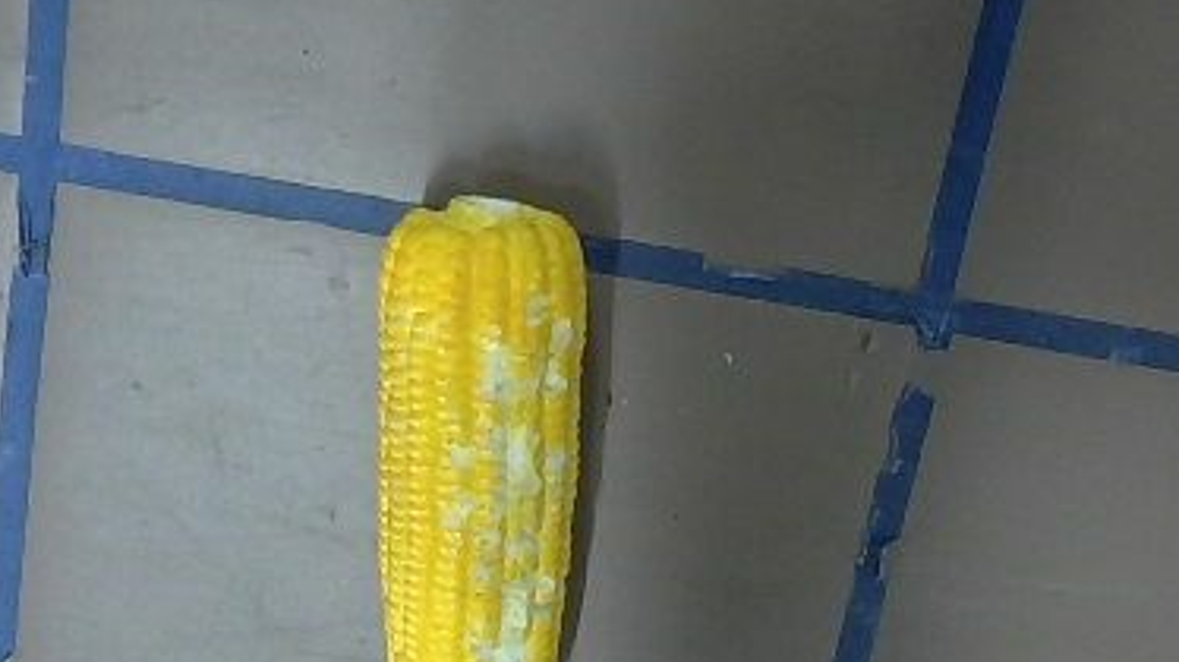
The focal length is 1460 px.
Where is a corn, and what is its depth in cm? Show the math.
Position in the image: (483, 278)
Endpoints: (379, 529), (569, 529)
Apparent span = 569 - 379 = 190 px
Physical span: about 4.7 cm
Distance = focal length * physical span / apparent span = 1460 * 4.7 / 190 = 36.1 cm
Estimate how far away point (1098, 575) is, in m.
0.406
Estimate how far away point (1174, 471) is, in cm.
39.7
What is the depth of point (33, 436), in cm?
40.2
